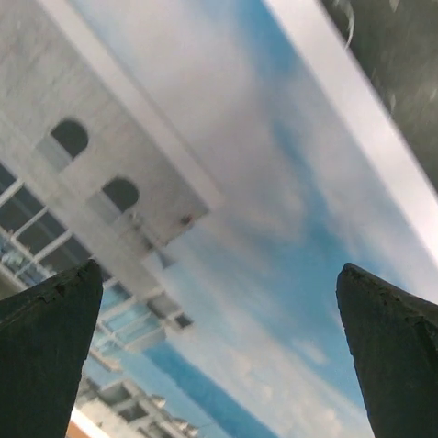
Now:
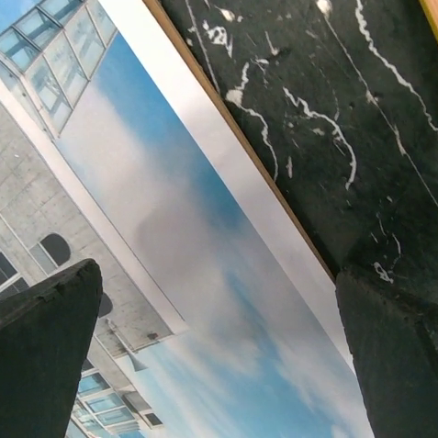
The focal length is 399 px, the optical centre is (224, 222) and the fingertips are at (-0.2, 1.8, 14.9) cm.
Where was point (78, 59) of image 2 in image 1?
out of view
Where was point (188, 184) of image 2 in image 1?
[236, 24]
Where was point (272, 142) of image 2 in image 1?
out of view
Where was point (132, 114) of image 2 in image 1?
out of view
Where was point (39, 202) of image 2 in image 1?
[48, 81]
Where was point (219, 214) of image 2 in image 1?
[271, 56]
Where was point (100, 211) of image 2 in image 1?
[128, 77]
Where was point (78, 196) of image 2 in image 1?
[101, 63]
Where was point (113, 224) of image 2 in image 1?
[144, 89]
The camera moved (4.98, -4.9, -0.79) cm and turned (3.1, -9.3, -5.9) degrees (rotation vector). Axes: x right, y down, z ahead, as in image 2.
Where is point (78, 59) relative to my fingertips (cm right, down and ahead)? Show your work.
Match in image 1: out of view, so can't triangulate
Estimated depth ≈ 15.2 cm
Right of the camera = (x - centre x) · depth / focal length = (78 - 224) · 15.2 / 399 = -5.6 cm
Down from the camera = (y - centre y) · depth / focal length = (59 - 222) · 15.2 / 399 = -6.2 cm
From the fingertips = (right, down, depth) - fingertips = (-5.6, -6.2, 15.2) - (-0.2, 1.8, 14.9) = (-5.4, -8.0, 0.3) cm
Between the fingers? no
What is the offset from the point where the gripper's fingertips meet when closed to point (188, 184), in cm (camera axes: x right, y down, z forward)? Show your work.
Match in image 1: (236, 24)
Lens distortion: small
With the camera's turn undone = (236, 24) rotated by (-3.1, 9.3, 5.9) degrees = (320, 52)
Shift in x = 320 - 188 = 132 px
Pixels from centre = 320 - 224 = 96 px
Depth = (focal length · move right - pixels from centre · move ahead) / shift = (399 · 4.98 - 96 · (-0.79)) / 132 = (1987.02 - (-75.84)) / 132 = 2062.86 / 132 = 15.6 cm
Right of the camera = (x - centre x) · depth / focal length = (188 - 224) · 15.6 / 399 = -1.4 cm
Down from the camera = (y - centre y) · depth / focal length = (184 - 222) · 15.6 / 399 = -1.5 cm
From the fingertips = (right, down, depth) - fingertips = (-1.4, -1.5, 15.6) - (-0.2, 1.8, 14.9) = (-1.2, -3.3, 0.7) cm
Between the fingers? no
